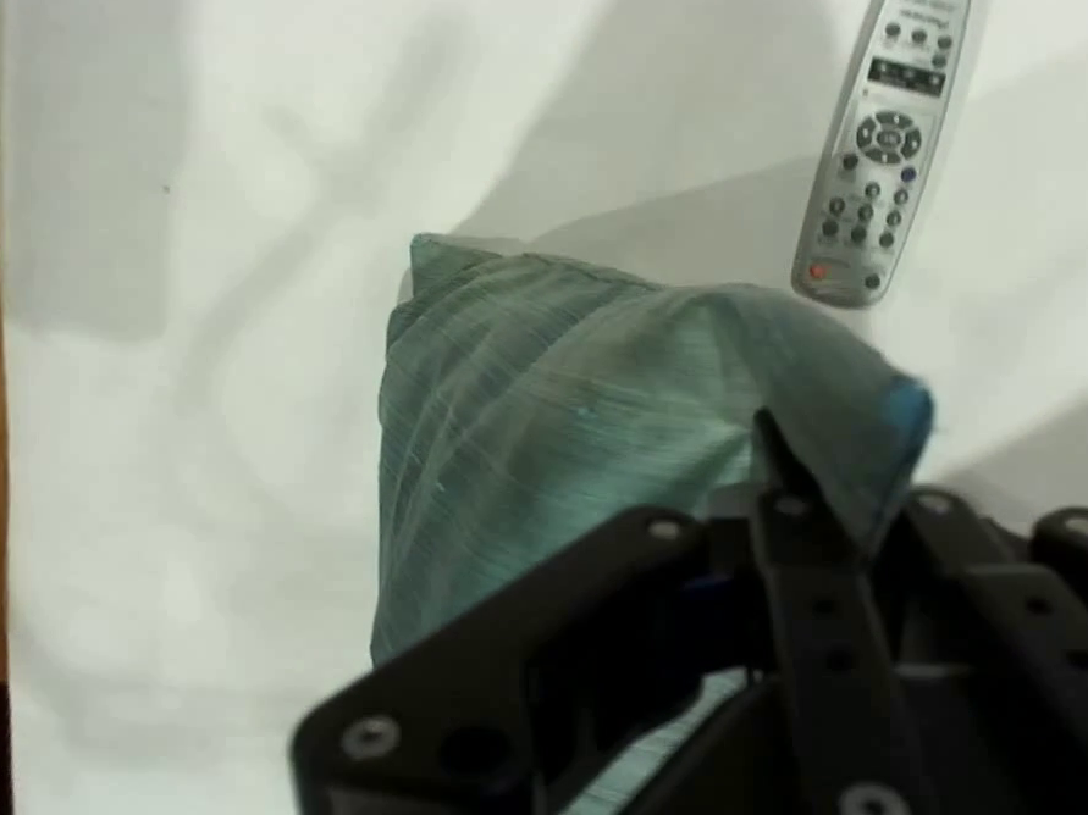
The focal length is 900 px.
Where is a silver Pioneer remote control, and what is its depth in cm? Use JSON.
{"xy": [872, 176], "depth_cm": 43.4}
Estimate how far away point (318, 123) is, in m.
0.425
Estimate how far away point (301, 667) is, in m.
0.526
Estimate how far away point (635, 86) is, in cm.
42.1
